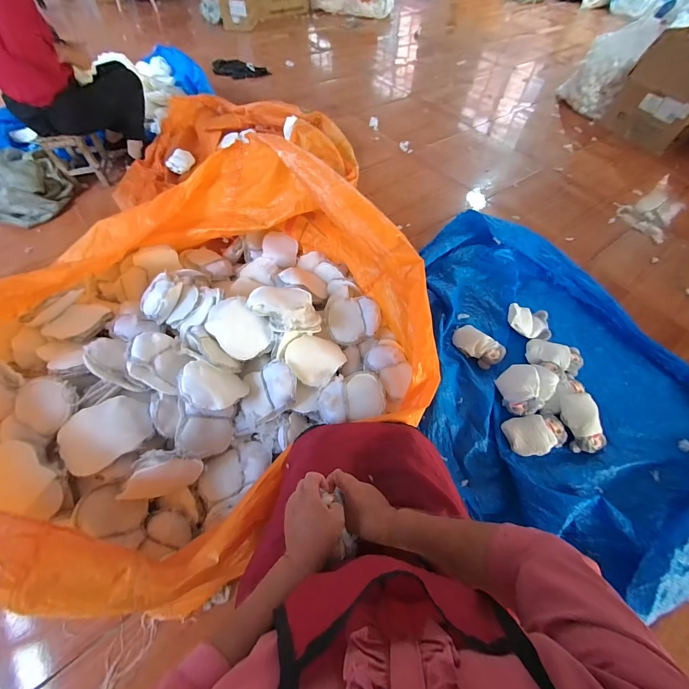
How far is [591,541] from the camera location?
2.743 feet

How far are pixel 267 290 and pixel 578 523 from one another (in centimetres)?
108.4

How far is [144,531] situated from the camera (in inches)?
28.96

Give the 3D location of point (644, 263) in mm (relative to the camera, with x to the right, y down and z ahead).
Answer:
(1363, -369, 1412)

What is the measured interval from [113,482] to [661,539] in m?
1.38

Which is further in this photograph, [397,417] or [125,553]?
[397,417]

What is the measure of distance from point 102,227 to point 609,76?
2.86 m

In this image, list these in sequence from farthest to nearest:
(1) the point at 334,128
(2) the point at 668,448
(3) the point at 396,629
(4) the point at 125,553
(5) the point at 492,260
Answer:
(1) the point at 334,128 → (5) the point at 492,260 → (2) the point at 668,448 → (4) the point at 125,553 → (3) the point at 396,629

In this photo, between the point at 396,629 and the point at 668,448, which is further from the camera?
the point at 668,448

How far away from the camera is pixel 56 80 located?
4.187ft

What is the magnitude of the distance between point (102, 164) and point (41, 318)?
46.14 inches

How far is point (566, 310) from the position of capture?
1.27 m

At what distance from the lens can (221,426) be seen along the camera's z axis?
80.5cm

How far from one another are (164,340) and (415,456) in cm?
65.0

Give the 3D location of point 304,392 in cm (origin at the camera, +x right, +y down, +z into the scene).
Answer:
(-10.7, 12.8, 83.5)

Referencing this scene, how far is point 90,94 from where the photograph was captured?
1.39m

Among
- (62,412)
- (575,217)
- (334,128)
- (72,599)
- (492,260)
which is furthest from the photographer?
(334,128)

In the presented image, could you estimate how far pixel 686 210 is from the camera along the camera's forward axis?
5.930ft

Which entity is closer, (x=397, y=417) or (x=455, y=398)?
(x=397, y=417)

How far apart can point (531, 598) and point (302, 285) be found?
0.95m

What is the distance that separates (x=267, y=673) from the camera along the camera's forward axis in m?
0.24

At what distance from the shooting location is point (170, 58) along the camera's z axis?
204.1 cm

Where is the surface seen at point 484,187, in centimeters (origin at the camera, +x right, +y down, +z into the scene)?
(81.2, -91.4, 181.0)
